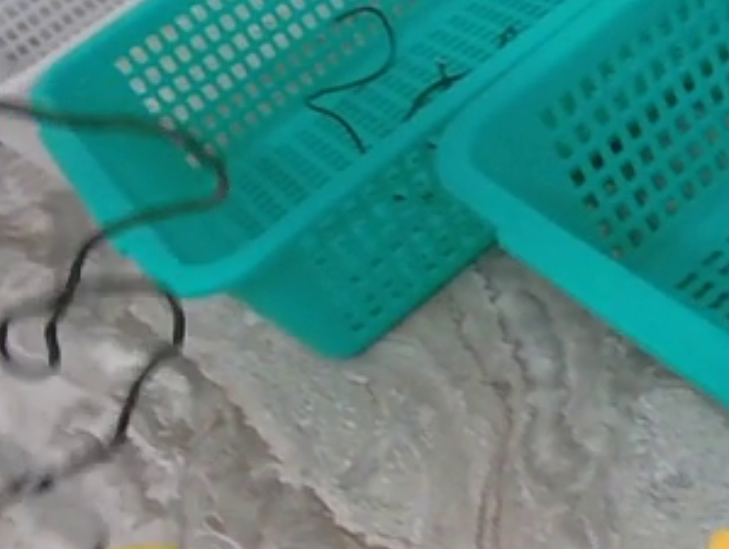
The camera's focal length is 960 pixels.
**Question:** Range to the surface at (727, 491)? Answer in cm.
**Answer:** Approximately 32.2 cm.

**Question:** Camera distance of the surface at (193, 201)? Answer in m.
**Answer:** Approximately 0.556 m.

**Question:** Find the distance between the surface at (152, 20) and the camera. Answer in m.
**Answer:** Approximately 0.537 m.

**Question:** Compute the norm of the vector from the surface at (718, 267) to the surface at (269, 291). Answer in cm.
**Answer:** Approximately 18.1 cm.

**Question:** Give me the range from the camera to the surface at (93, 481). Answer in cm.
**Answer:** Approximately 45.7 cm.

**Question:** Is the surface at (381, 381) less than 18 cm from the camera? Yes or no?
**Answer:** No.

